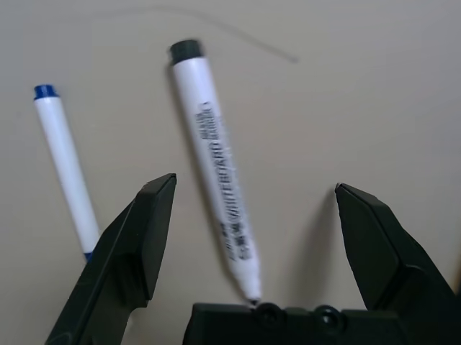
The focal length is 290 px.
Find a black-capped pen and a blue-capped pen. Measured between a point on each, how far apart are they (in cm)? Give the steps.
Black-capped pen: pixel (212, 164), depth ≈ 13.8 cm
Blue-capped pen: pixel (66, 172), depth ≈ 14.1 cm
Difference in the image plane ≈ 7.2 cm
Depth difference = 14.1 - 13.8 = 0.3 cm
Distance = sqrt(difference in the image plane^2 + depth difference^2) = sqrt(7.2^2 + 0.3^2) = 7.2 cm
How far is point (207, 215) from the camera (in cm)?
15.1
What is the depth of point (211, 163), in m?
0.138
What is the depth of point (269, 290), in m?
0.158
